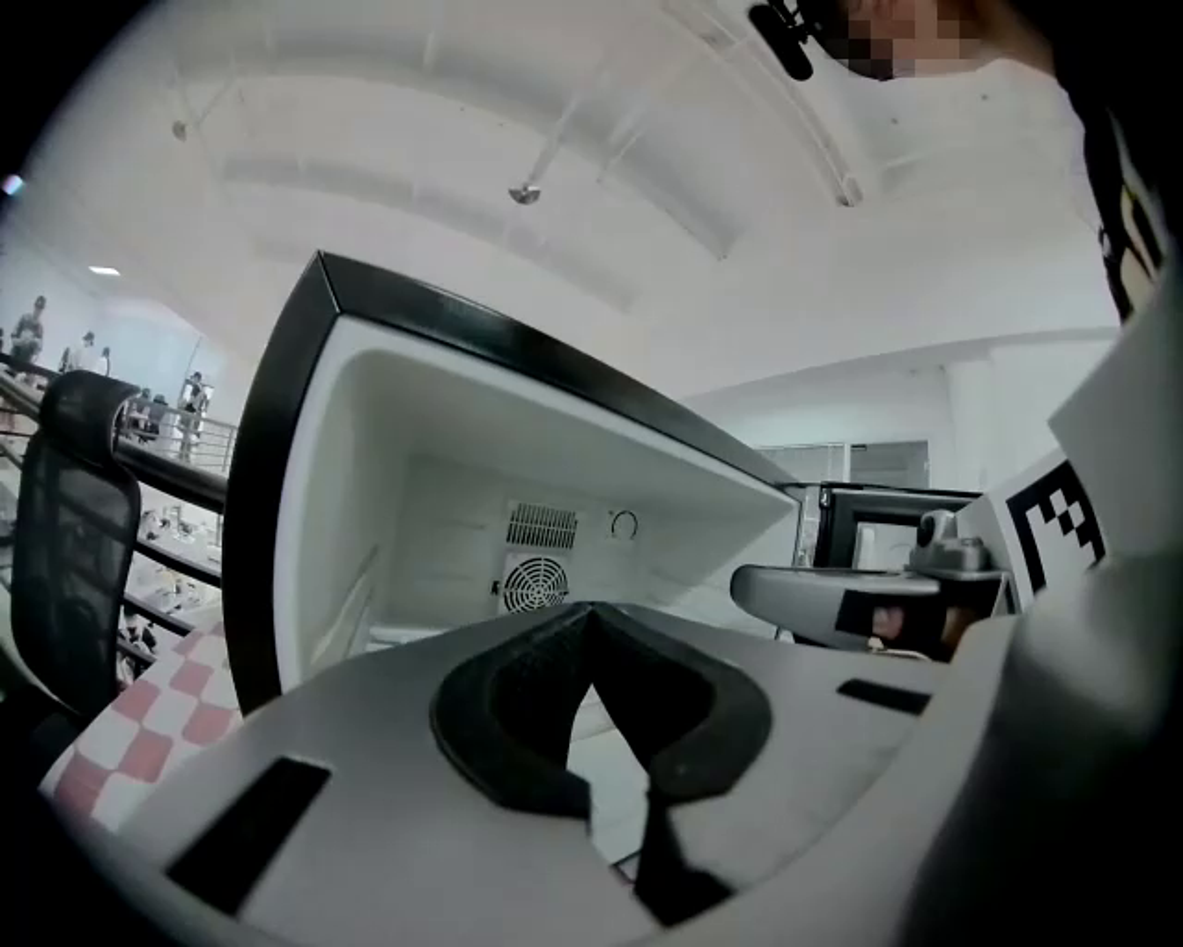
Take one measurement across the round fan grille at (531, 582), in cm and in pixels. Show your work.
True size ≈ 7.7 cm
Opposite edges: (501, 589), (567, 576)
Apparent size = √((567 - 501)² + (589 - 576)²) = 67 px
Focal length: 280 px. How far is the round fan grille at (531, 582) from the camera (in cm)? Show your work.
Depth = focal length × true size / apparent size = 280 × 7.7 / 67 = 32.2 cm
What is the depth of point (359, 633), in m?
0.15
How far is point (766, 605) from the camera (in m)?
0.12
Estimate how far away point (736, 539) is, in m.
0.29
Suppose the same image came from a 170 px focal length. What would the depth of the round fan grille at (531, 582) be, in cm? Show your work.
Depth = focal length × true size / apparent size = 170 × 7.7 / 67 = 19.5 cm
